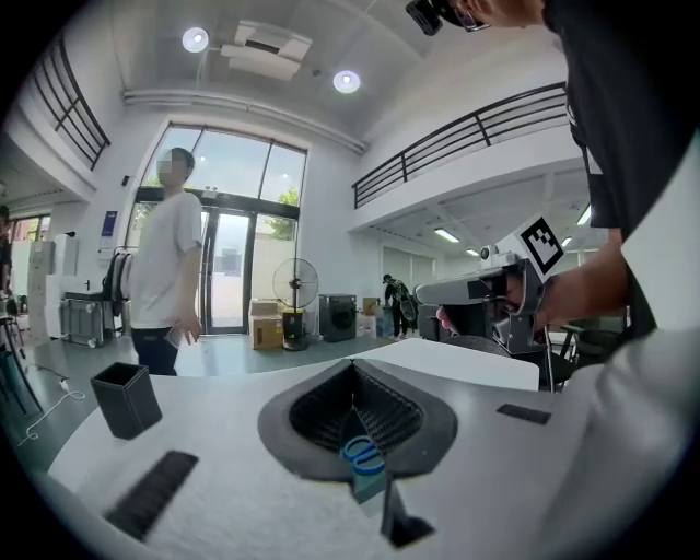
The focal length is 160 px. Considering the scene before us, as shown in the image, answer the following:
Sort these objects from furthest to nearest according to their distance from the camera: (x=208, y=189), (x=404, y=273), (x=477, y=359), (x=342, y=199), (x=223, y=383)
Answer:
(x=404, y=273)
(x=342, y=199)
(x=208, y=189)
(x=477, y=359)
(x=223, y=383)

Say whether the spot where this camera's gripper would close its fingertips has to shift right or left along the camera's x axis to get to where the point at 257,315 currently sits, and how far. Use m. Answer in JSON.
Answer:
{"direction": "left", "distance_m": 1.666}

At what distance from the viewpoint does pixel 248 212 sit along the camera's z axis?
2.999 meters

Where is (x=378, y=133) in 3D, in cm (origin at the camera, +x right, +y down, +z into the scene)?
(76.4, -388.6, 355.2)

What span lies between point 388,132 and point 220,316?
5.652 m

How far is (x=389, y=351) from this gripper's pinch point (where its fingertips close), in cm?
67.8

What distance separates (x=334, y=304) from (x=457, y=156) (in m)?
3.306

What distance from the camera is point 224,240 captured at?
2764 mm

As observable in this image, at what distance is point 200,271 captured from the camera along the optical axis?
2.467 meters

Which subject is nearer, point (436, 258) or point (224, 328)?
point (224, 328)

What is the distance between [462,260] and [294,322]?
21.321 feet

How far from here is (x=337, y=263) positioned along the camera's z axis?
13.209 feet

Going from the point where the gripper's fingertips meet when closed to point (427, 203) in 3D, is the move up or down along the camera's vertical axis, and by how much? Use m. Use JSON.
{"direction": "up", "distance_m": 1.324}

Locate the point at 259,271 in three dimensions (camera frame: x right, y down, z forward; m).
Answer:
(-1.899, -0.141, 3.200)

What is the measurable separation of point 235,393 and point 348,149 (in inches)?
220.69

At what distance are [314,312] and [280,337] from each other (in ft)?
3.134

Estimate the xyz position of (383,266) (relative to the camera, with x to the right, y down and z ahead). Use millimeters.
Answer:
(1005, -374, 4970)

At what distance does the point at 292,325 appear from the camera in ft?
9.965

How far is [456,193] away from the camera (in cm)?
205.1

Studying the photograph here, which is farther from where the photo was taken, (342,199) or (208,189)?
(342,199)

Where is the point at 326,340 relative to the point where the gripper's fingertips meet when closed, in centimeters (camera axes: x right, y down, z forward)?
(-46.4, 113.1, 289.5)

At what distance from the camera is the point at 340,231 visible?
4.064m

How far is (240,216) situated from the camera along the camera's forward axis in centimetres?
291.9

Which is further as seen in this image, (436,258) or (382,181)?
(436,258)

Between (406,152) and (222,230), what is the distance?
402.5cm

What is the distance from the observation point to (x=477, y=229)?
3.773 m

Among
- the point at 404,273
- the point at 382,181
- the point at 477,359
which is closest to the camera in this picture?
the point at 477,359
